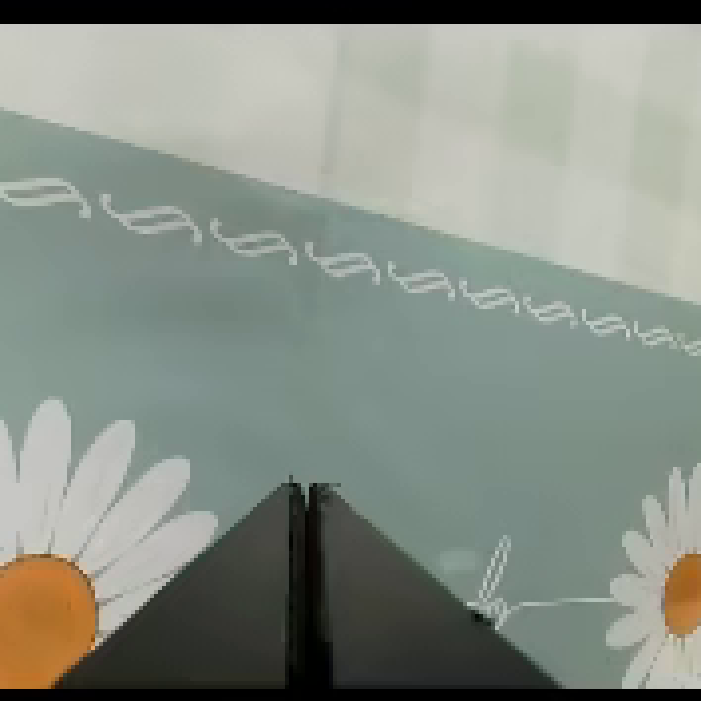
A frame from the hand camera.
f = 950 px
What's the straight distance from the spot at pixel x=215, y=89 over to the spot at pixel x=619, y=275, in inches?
Estimated: 7.8 inches.
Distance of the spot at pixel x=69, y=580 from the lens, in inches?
About 10.0 inches from the camera.
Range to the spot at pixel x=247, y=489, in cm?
The camera is 28.7 centimetres from the spot at pixel x=247, y=489.
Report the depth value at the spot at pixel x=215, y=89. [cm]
Looks like 27.7 centimetres.
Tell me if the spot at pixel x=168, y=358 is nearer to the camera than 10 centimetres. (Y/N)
N
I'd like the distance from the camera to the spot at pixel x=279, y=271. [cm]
The spot at pixel x=279, y=271 sits about 29.3 centimetres away.
